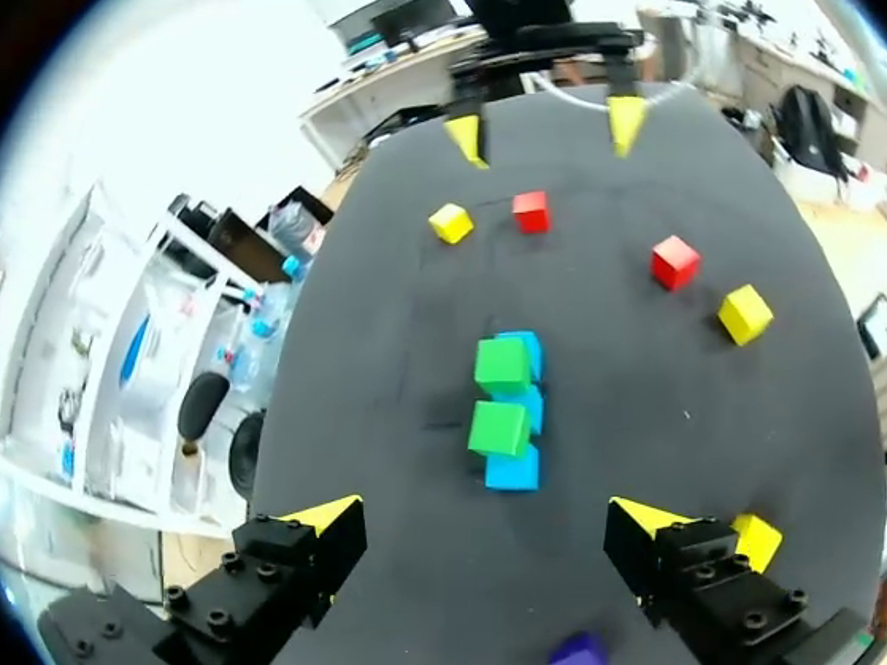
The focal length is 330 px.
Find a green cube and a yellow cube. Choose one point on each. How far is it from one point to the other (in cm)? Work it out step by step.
Green cube: pixel (502, 427), depth ≈ 19.7 cm
Yellow cube: pixel (744, 313), depth ≈ 19.1 cm
Gap in the image plane ≈ 20.1 cm
Depth gap = 19.7 − 19.1 = 0.6 cm
Distance = √(gap in the image plane² + depth gap²) = √(20.1² + 0.6²) = 20.1 cm
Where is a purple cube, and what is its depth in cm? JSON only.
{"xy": [568, 659], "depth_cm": 15.2}
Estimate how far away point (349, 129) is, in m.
2.277
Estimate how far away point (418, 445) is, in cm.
27.8
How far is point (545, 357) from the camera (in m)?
0.268
